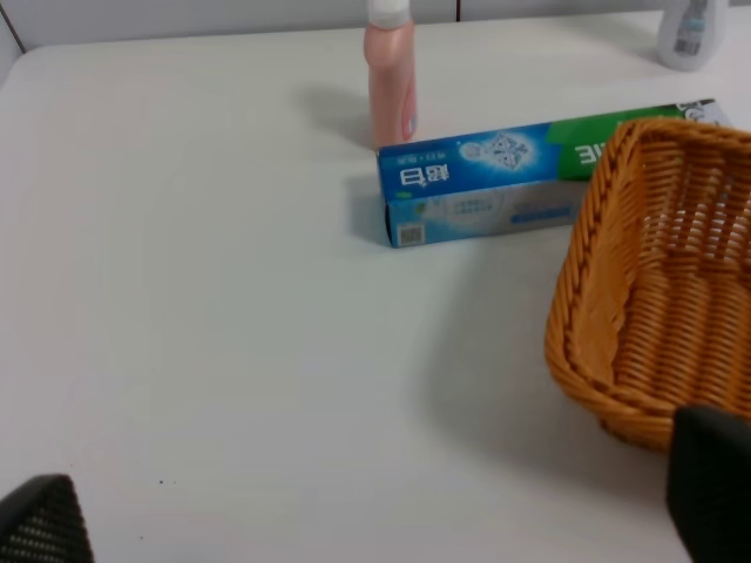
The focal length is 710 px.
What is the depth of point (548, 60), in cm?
61.2
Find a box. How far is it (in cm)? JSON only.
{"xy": [516, 176], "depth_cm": 45.0}
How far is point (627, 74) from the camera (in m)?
0.596
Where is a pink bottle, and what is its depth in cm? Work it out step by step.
Position in the image: (390, 76)
Edges: (368, 74), (415, 73)
Apparent size = sqrt((415 - 368)^2 + (74 - 73)^2) = 47 px
True size ≈ 3.5 cm
Distance = focal length * true size / apparent size = 710 * 3.5 / 47 = 52.9 cm
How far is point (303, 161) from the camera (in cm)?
53.5
